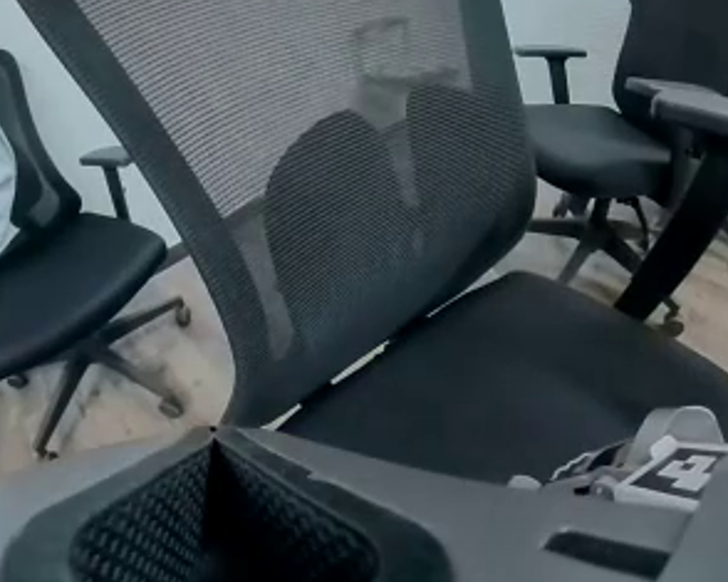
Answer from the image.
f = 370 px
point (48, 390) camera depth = 89.5 centimetres
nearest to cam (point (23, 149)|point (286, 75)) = Point (286, 75)
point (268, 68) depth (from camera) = 25.3 centimetres
